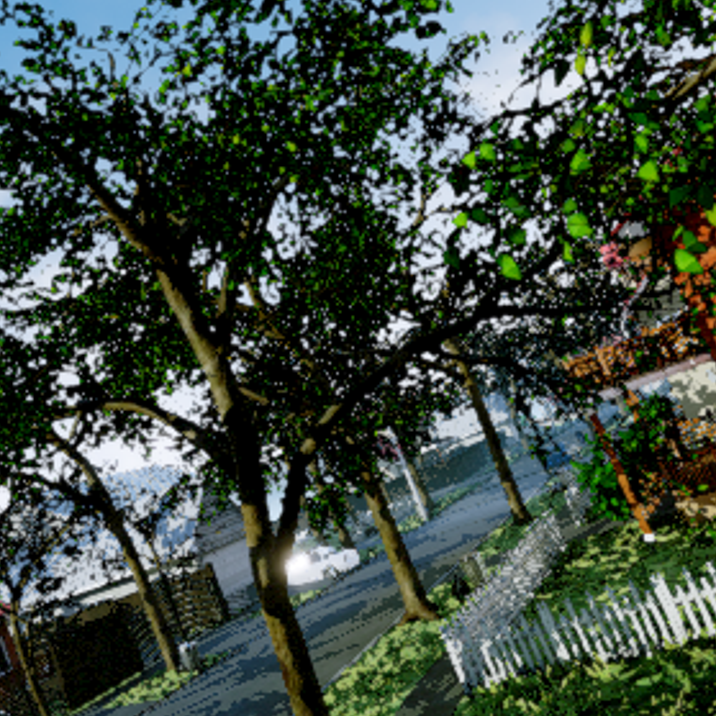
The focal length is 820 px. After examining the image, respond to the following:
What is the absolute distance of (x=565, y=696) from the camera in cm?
1308

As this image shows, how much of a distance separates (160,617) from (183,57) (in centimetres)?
1975

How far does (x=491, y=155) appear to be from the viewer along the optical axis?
5.13 metres

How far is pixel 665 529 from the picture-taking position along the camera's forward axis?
889 inches

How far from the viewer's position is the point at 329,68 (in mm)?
10775

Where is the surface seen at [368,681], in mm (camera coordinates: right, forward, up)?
(47, 17768, -6983)

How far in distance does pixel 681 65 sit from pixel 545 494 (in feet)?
122

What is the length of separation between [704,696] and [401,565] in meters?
11.8

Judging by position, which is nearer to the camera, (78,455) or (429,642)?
(429,642)

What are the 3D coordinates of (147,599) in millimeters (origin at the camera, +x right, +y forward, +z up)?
(-7448, 27276, -8421)

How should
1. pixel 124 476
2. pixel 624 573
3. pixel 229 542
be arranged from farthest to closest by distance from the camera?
pixel 124 476 → pixel 229 542 → pixel 624 573

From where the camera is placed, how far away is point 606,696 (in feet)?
40.1

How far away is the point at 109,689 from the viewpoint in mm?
27196

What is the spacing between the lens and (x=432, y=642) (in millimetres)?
19151

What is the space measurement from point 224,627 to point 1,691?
32.6 feet

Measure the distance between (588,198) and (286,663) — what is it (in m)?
8.16

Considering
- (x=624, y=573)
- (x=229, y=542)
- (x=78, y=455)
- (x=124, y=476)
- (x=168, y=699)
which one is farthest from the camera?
(x=124, y=476)

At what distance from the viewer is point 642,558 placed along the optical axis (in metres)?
20.3

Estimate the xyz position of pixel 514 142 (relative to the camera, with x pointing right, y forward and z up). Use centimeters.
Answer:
(80, 499, 120)

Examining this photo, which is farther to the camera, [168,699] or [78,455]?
[78,455]

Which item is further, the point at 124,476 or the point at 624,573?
the point at 124,476

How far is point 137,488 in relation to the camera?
52.1 m

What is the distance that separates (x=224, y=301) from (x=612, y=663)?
829 cm
